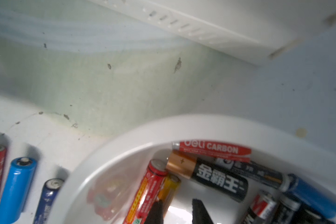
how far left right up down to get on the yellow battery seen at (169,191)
left 0.2 centimetres, then up 0.4 centimetres

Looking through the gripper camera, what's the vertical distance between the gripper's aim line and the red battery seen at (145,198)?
up 0.3 centimetres

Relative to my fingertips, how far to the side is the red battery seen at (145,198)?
left 1.7 centimetres

